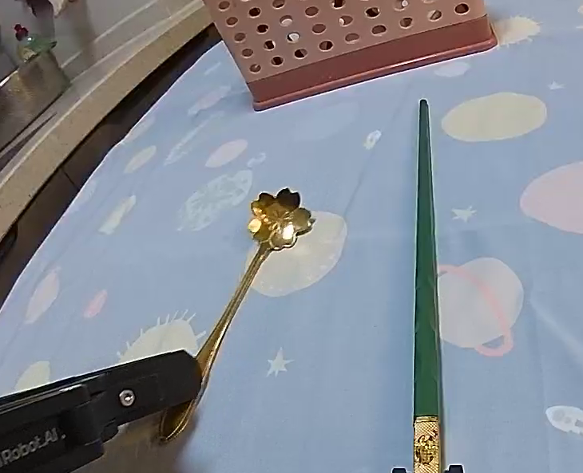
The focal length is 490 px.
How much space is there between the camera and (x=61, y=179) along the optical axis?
1.856ft

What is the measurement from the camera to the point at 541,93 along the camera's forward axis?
0.765 feet

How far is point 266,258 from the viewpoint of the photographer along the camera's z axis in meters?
0.223

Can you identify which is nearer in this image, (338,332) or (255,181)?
(338,332)

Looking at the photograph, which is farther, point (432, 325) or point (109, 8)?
point (109, 8)

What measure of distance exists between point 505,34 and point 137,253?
284mm

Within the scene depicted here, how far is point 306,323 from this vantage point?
0.593 ft

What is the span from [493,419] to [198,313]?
13.9cm

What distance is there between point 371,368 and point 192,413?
0.072 m

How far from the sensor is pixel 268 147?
312 millimetres

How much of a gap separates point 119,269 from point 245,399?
0.508 ft

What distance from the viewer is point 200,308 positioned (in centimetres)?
22.0

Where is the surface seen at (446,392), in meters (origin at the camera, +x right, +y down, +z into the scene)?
(0.044, 0.045, 0.133)

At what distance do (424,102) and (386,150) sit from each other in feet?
0.157

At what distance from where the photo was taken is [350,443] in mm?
135

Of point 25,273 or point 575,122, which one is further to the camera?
point 25,273

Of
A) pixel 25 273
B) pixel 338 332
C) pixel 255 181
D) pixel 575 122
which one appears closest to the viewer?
pixel 338 332

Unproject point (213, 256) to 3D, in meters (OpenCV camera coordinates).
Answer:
(-0.039, 0.009, 0.246)

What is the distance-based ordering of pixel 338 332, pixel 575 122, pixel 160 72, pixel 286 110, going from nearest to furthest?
pixel 338 332, pixel 575 122, pixel 286 110, pixel 160 72

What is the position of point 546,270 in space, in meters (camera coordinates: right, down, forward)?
(0.083, 0.009, 0.148)

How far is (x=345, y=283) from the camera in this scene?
0.187 meters

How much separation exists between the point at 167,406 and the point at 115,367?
2.4 cm

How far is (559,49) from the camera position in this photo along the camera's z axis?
270 mm
